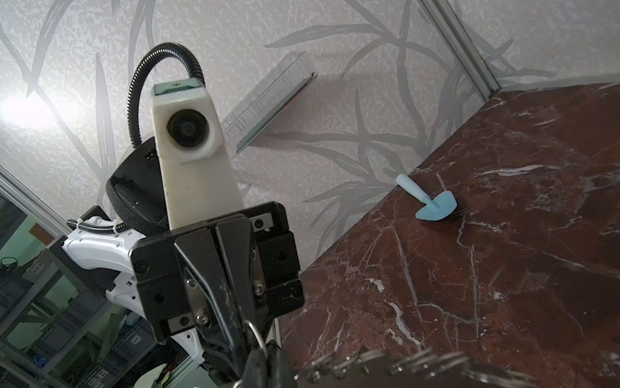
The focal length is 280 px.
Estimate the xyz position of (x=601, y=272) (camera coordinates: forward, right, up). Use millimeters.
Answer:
(351, 297, -77)

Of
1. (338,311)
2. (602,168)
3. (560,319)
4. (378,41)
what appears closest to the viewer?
(560,319)

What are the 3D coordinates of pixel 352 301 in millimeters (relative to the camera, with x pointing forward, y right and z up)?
(559, 75, -191)

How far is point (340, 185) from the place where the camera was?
802 millimetres

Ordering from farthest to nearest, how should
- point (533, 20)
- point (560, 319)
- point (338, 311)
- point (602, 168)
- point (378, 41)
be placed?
point (378, 41)
point (533, 20)
point (338, 311)
point (602, 168)
point (560, 319)

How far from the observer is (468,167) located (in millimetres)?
617

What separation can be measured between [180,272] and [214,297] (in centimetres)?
5.4

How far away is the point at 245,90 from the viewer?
697mm

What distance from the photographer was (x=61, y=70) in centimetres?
59.8

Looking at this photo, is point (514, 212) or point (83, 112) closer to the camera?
point (514, 212)

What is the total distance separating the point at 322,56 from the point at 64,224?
0.787 meters

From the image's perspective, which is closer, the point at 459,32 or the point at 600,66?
the point at 600,66

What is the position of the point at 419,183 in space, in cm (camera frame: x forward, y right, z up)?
(69.0, 23.6, 2.0)

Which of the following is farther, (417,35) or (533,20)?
(417,35)

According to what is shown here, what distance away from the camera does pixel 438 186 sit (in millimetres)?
633

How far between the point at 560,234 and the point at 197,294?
445 mm

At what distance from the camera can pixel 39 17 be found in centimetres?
56.5

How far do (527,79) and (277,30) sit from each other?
561mm

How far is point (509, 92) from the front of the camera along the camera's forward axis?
70.9 cm

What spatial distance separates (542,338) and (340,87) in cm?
58.7

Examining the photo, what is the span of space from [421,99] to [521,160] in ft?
1.024

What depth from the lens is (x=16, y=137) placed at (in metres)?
0.607

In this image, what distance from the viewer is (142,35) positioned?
2.037 feet
